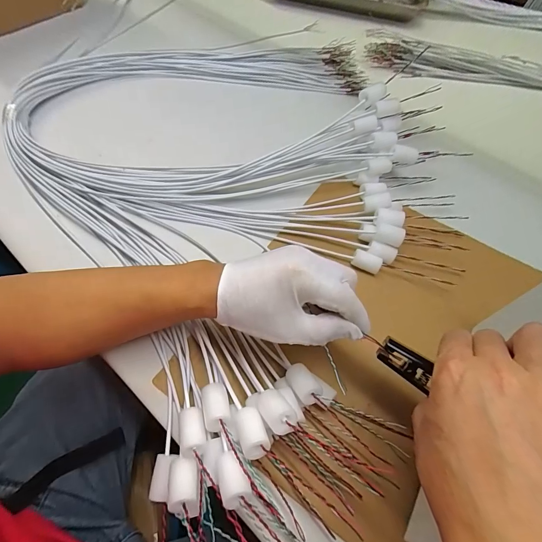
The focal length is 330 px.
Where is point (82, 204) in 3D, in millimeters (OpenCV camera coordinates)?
(-239, -85, 421)

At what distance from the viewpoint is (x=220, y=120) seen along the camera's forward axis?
64.6 centimetres

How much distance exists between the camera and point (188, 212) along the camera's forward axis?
44.1cm

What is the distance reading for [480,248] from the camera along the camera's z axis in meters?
0.434

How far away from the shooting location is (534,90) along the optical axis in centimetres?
65.7

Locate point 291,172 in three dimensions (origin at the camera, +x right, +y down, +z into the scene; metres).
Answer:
(0.028, -0.137, 0.459)

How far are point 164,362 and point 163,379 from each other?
0.017 m

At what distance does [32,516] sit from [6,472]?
7.5 cm

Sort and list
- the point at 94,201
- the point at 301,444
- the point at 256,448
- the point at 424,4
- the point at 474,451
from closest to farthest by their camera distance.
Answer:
the point at 474,451 → the point at 256,448 → the point at 301,444 → the point at 94,201 → the point at 424,4

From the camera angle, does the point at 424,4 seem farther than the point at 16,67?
Yes

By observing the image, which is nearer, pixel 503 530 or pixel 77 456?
pixel 503 530

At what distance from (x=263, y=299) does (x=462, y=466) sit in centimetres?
15.7

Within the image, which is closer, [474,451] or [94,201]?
[474,451]

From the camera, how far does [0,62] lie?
0.609m

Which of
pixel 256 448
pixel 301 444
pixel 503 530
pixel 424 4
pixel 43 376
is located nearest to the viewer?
pixel 503 530

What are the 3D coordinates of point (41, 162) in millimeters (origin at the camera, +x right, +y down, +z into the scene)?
(-307, -144, 442)

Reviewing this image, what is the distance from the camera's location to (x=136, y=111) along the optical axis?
0.605 meters

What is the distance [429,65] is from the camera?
0.656m

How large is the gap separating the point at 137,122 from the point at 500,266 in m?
0.626

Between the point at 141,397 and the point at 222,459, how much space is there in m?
0.117

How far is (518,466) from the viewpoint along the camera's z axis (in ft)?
0.518

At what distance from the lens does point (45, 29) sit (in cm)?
67.1

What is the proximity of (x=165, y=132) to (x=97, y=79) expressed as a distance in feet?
0.436
